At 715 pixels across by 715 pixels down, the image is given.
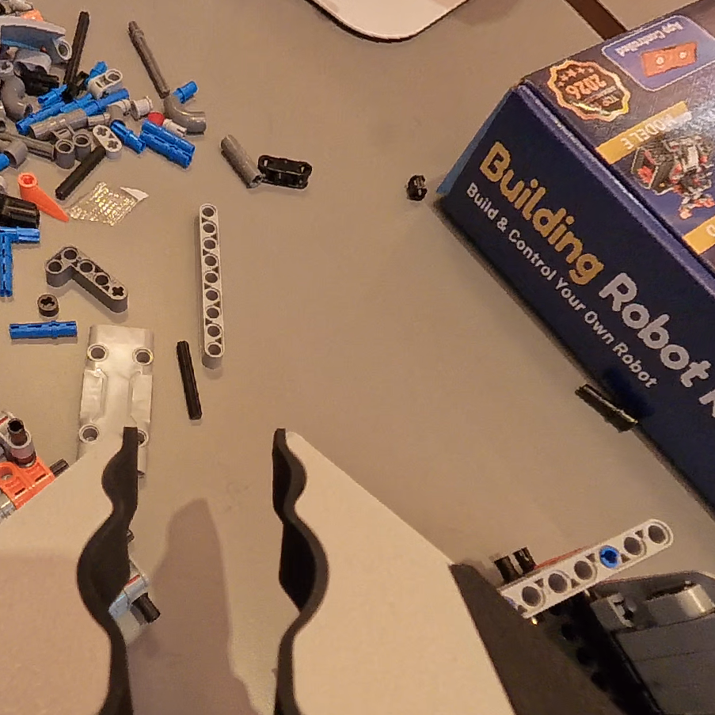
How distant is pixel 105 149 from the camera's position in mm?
273

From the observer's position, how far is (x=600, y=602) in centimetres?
19.7

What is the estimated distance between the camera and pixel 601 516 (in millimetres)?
262

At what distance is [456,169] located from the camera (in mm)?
307

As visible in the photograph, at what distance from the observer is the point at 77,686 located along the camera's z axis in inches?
2.44
